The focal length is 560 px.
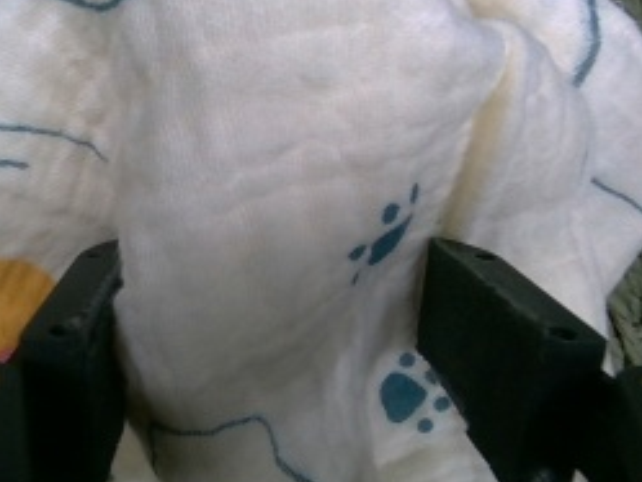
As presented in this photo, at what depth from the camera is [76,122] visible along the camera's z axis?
0.076 meters

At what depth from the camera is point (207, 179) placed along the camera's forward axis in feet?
0.227

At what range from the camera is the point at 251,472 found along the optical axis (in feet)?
0.267

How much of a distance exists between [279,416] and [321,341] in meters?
0.013

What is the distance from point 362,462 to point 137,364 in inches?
1.56

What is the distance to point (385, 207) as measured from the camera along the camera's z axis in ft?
0.253

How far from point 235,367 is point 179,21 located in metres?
0.046

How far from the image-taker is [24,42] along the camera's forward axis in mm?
72

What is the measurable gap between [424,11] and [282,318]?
43 mm

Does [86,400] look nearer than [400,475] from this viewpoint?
Yes

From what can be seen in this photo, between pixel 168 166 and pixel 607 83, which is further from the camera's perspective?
pixel 607 83

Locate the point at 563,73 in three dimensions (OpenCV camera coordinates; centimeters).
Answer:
(3.5, -2.4, 8.7)

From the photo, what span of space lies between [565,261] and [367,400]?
3.8 cm

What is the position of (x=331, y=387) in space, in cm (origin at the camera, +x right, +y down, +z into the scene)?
(0.1, 2.2, 8.3)

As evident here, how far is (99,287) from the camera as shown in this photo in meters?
0.072

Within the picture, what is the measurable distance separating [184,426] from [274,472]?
0.050 ft

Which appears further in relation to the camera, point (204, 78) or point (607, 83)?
point (607, 83)

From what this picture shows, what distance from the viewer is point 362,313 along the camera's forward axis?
8.6 cm

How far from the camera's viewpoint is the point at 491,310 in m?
0.079

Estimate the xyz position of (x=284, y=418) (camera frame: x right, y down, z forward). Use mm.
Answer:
(-5, 26, 81)

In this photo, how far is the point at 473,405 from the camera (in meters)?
0.083
